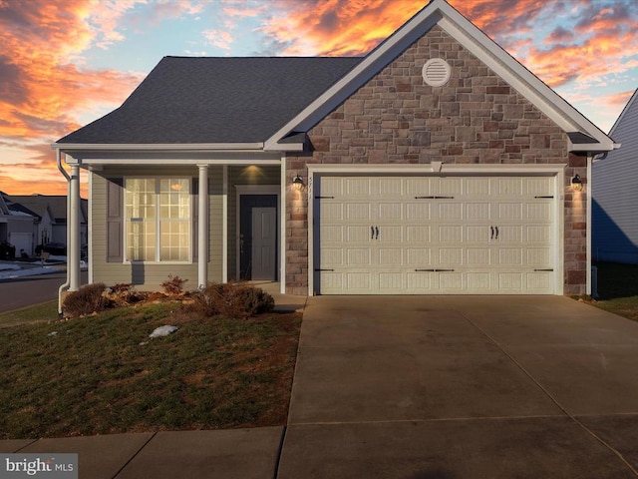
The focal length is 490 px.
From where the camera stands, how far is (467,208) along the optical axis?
10758 mm

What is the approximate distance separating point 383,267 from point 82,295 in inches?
243

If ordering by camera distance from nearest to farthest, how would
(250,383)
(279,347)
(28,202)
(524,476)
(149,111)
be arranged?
(524,476) → (250,383) → (279,347) → (149,111) → (28,202)

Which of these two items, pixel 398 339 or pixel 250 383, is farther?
pixel 398 339

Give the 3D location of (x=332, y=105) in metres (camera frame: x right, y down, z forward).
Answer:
(0.29, -2.85, 10.49)

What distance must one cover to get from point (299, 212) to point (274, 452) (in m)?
7.01

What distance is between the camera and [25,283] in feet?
60.5

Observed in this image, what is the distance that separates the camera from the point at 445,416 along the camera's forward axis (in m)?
4.58

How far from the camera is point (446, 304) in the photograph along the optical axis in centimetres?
965

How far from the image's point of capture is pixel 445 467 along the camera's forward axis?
3654 mm

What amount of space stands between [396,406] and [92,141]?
9.39m

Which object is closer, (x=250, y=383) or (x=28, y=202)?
(x=250, y=383)

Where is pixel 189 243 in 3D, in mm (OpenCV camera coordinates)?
(-3272, 114, 12500)

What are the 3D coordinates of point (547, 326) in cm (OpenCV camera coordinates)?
(365, 139, 788)

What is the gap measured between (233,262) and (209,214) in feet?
4.67

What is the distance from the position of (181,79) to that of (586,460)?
13833 millimetres

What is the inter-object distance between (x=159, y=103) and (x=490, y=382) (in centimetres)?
1120

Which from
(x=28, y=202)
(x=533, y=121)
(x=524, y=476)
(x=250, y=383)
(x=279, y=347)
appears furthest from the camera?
(x=28, y=202)

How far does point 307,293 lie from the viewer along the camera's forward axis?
10.6 metres

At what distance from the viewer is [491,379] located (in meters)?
5.52

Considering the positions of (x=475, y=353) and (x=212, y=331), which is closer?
(x=475, y=353)

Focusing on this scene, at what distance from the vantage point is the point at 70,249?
11.3 m

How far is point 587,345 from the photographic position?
6.82m
